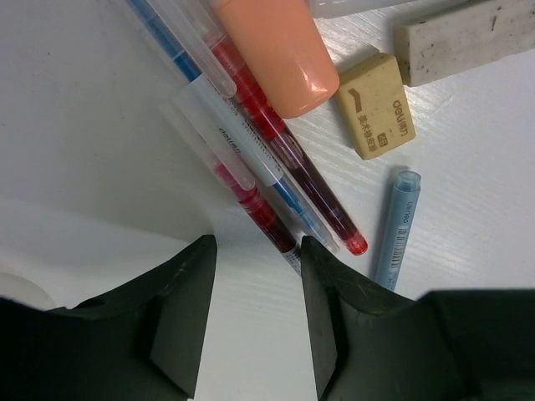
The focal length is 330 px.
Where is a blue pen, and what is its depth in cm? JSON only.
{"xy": [405, 192], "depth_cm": 14.0}
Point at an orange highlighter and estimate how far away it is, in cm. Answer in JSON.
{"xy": [276, 37], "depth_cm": 9.3}
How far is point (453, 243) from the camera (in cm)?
17.1
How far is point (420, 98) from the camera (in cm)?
12.5
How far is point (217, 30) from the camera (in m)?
0.10
